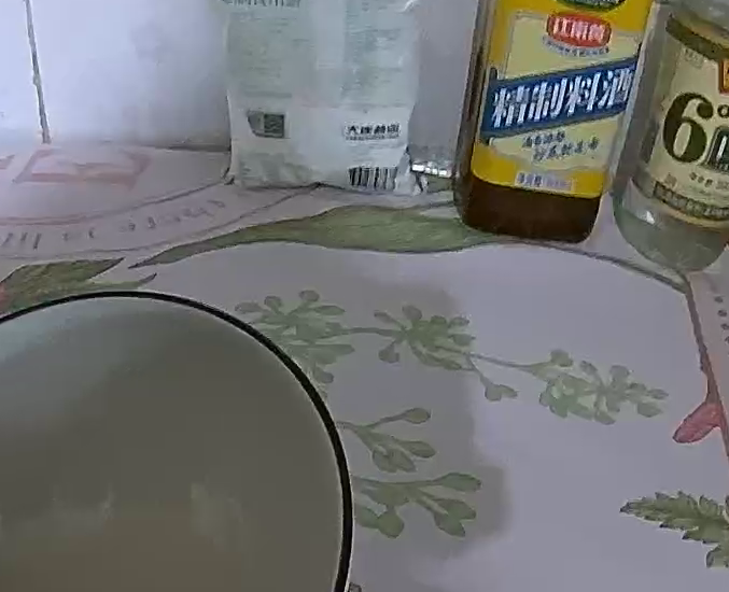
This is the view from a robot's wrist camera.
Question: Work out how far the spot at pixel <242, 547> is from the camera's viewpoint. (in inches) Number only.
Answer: 5.4

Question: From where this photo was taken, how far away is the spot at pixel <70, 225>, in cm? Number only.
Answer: 40.4

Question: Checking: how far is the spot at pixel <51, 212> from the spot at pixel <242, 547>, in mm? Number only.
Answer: 326

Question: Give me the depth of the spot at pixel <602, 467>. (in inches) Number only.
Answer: 12.3

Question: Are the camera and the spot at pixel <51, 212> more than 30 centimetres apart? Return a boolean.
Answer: True

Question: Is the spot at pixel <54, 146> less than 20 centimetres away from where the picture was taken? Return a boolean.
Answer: False

